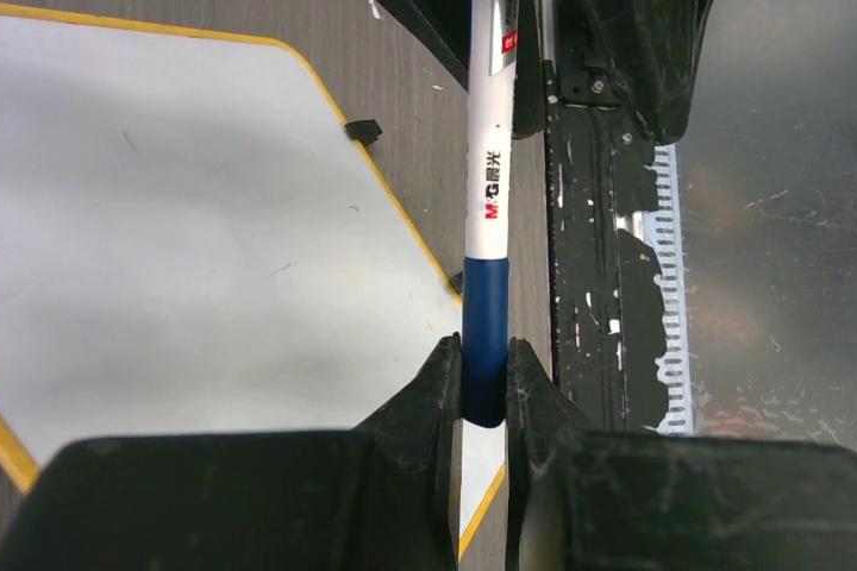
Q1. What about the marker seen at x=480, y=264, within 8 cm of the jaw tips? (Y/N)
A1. Y.

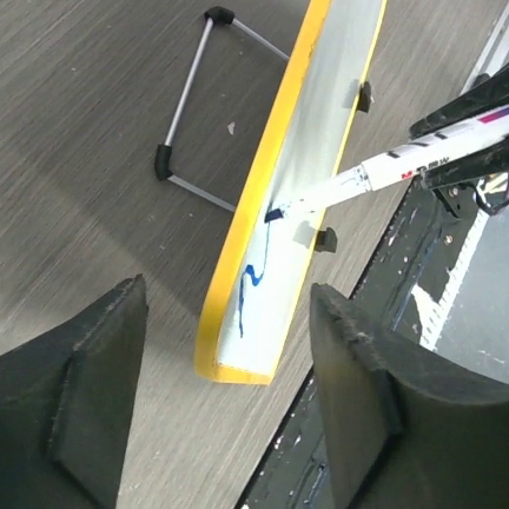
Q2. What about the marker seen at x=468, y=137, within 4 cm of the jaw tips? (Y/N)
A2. N.

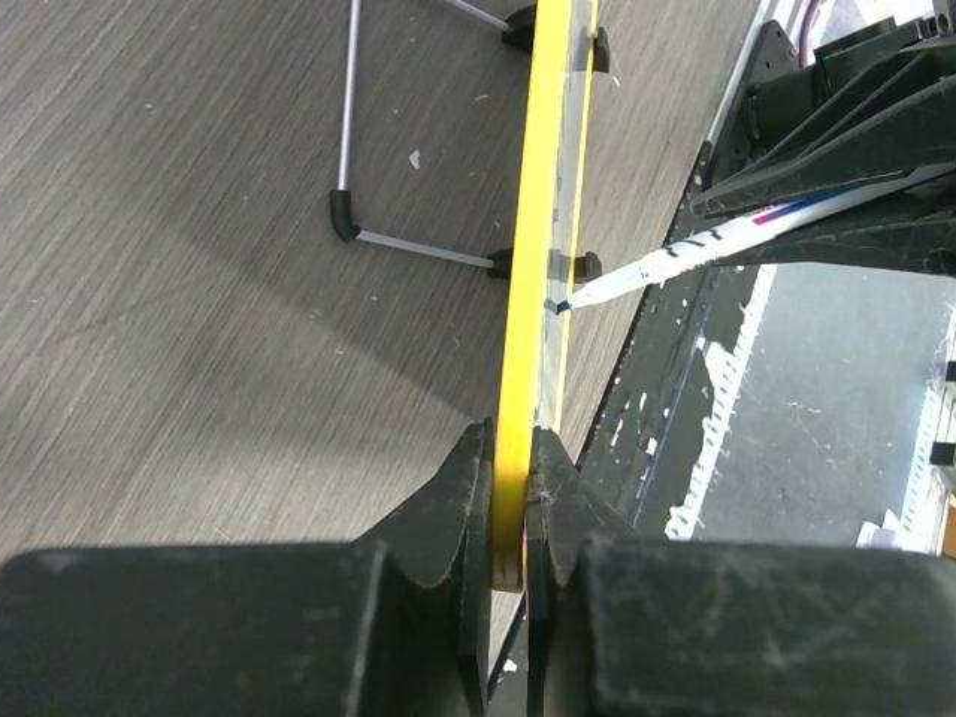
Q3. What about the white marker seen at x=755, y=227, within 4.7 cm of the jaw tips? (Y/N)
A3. N.

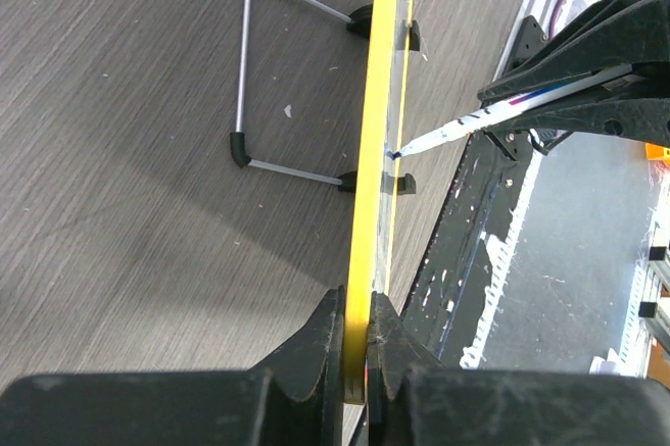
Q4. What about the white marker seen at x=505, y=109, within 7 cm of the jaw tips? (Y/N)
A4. N.

